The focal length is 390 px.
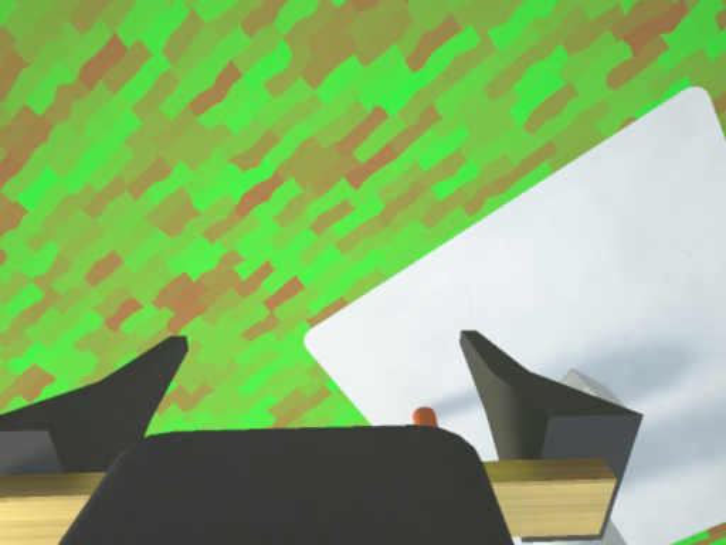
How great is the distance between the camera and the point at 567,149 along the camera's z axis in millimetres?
252

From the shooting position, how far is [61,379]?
1.021ft

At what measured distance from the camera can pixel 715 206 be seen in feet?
0.87

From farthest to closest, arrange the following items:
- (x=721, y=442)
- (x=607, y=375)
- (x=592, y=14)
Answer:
1. (x=721, y=442)
2. (x=607, y=375)
3. (x=592, y=14)

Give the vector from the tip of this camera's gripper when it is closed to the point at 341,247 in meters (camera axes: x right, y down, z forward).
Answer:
(-0.002, -0.041, 0.136)

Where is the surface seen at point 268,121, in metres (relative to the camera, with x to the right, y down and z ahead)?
(-0.059, -0.095, 0.246)

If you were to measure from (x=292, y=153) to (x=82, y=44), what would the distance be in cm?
13.5

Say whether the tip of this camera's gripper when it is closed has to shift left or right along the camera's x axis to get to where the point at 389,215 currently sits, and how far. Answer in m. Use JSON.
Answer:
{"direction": "right", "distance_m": 0.031}

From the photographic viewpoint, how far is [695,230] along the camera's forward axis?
270mm

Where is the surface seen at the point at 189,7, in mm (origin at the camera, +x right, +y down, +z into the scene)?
(-100, -152, 225)

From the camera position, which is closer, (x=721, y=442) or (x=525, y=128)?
(x=525, y=128)

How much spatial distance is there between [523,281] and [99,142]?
30.0 cm

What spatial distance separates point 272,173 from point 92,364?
210 millimetres

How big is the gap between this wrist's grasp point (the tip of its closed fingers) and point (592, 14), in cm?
24.3

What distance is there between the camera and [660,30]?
0.752ft

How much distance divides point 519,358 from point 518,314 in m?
0.04

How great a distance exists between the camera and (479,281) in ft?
0.93

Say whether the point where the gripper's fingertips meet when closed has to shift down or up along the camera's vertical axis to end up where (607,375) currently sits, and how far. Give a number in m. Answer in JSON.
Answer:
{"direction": "down", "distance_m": 0.058}

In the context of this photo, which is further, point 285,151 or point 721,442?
point 721,442

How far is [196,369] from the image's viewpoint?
0.31m

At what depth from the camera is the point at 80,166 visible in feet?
0.84

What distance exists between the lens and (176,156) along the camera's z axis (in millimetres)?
253

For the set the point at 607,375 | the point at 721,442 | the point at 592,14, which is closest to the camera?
the point at 592,14

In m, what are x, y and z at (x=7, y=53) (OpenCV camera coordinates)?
(-0.211, -0.130, 0.233)

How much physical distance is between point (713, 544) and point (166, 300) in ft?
1.79

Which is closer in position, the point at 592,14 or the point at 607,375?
the point at 592,14

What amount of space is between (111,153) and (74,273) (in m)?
0.09
